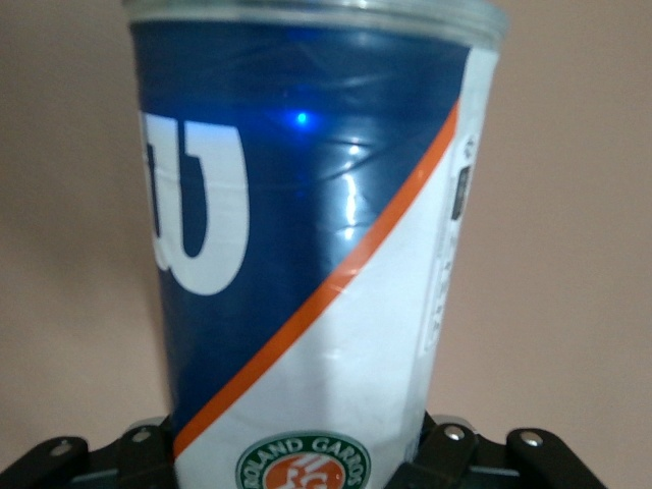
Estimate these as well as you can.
Out of the surface at [110, 171] and the can @ [305, 255], closest to the camera is the can @ [305, 255].
The actual distance between the can @ [305, 255] and the surface at [125, 194] is close to 14.3 centimetres.
In camera coordinates, the surface at [375, 106] has a depth of 7.4 centimetres.
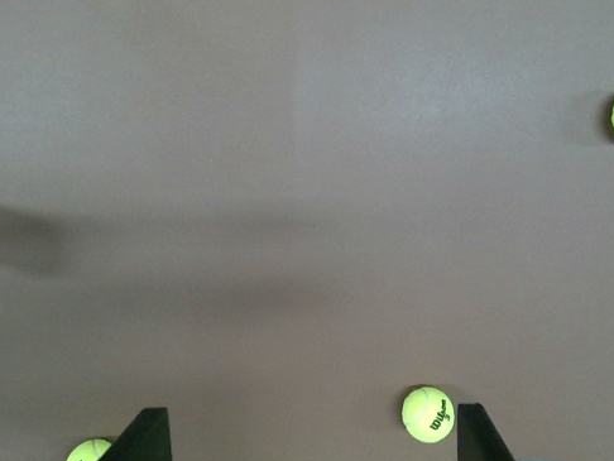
Out of the surface at [33, 289] and the surface at [369, 58], closest to the camera is the surface at [369, 58].
The actual distance between the surface at [454, 96] and the surface at [190, 169] is close to 34.4 centimetres.
In camera coordinates, the surface at [190, 169] has a depth of 63.6 centimetres.
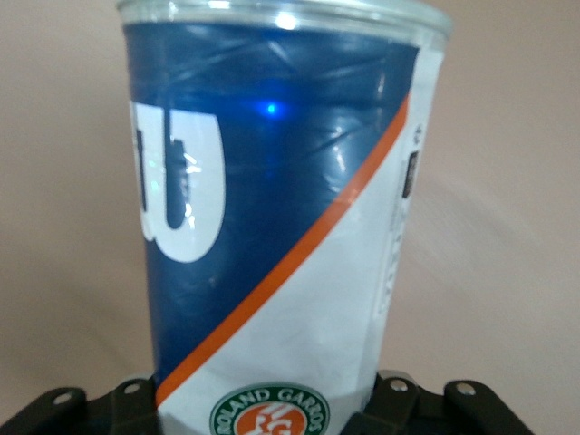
Out of the tennis can @ [282, 227] and the surface at [439, 227], closest to the camera is the tennis can @ [282, 227].
The actual distance between the tennis can @ [282, 227] and the surface at [267, 213] is close to 0.4 centimetres.
In camera coordinates, the surface at [267, 213] has a depth of 7.2 centimetres.
